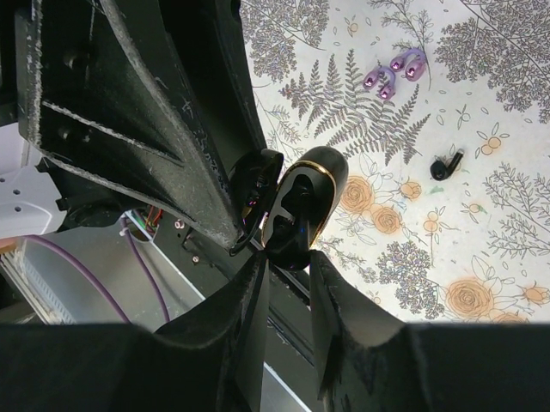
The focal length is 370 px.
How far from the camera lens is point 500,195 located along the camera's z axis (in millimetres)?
308

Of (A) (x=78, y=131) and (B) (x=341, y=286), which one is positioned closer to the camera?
(B) (x=341, y=286)

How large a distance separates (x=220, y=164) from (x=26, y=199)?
1.118 ft

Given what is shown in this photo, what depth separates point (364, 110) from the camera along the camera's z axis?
1.168ft

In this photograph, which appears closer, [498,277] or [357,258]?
[498,277]

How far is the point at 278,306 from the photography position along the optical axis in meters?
0.47

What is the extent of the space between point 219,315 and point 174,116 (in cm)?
6.5

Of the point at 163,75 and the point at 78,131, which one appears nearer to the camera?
the point at 163,75

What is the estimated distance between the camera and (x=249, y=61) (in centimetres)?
41.4

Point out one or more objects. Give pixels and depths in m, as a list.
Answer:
- black earbud (446, 171): 0.320 m
- black charging case (306, 194): 0.145 m

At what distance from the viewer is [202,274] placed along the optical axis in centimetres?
52.8

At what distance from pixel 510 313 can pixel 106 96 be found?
0.36 metres

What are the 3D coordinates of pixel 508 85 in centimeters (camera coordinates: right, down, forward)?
(18.7, -9.7, 28.8)

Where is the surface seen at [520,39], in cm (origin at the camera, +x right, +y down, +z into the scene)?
(19.0, -12.9, 27.7)

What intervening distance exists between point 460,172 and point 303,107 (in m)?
0.17

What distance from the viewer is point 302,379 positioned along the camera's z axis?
0.47m

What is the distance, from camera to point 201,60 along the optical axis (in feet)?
0.47

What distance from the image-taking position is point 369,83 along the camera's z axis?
33.7cm
